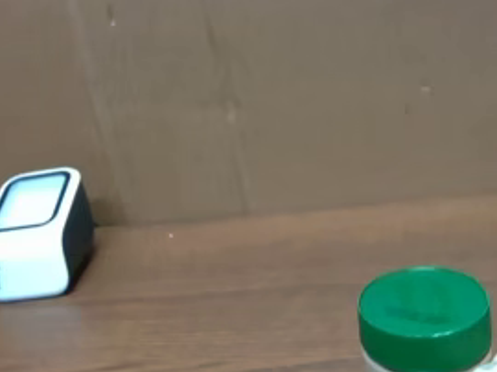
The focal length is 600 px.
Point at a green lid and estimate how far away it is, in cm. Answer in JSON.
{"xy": [424, 302], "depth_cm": 30.4}
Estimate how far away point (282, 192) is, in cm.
64.9
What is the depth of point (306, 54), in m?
0.577
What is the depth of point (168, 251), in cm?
61.7
